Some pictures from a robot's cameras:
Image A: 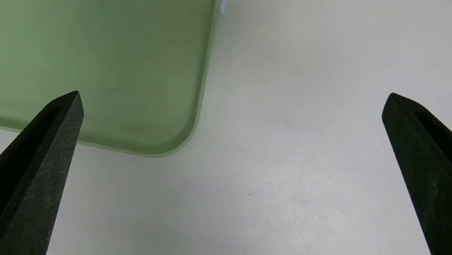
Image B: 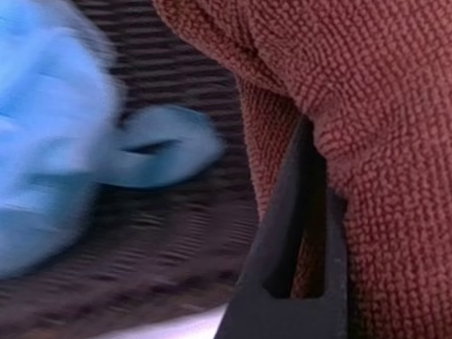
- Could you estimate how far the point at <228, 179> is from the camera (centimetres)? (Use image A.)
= 30.3
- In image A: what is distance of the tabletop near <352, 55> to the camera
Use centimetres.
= 29.1
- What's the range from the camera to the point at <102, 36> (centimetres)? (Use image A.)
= 28.9
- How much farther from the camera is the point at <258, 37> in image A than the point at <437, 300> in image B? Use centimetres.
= 21.5
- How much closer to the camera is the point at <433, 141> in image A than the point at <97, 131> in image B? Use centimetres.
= 13.5
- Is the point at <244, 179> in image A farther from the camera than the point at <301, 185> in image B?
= Yep.
